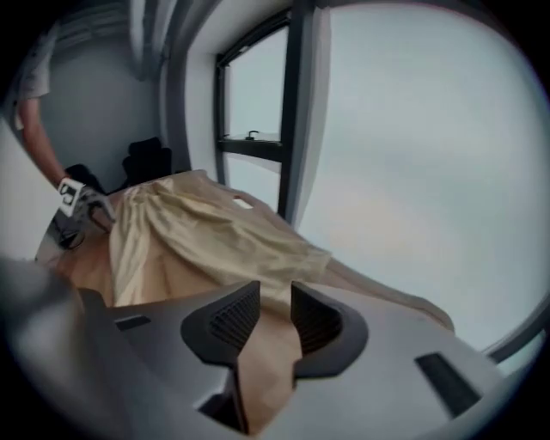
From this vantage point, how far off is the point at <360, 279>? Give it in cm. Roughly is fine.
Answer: Roughly 22 centimetres from the viewpoint.
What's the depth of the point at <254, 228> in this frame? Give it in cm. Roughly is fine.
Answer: It's about 34 centimetres away.
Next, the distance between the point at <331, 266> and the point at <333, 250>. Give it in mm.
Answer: Best guess: 505 millimetres.
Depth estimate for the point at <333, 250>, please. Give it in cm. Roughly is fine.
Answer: Somewhere near 69 centimetres.
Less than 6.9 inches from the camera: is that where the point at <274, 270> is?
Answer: Nope.
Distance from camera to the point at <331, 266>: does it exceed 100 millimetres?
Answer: Yep.
